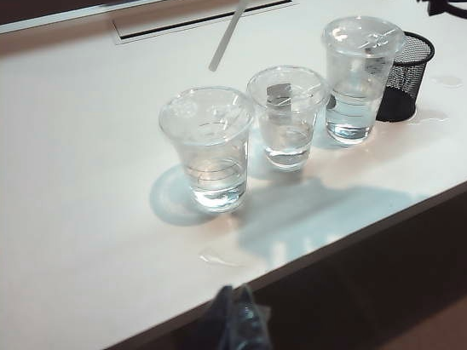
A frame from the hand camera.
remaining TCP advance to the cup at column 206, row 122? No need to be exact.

That'd be 0.28 meters.

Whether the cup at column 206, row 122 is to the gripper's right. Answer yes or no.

no

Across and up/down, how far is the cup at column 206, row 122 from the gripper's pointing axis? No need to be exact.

Move 0.06 meters left and 0.08 meters down.

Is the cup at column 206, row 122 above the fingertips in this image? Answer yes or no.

Yes.

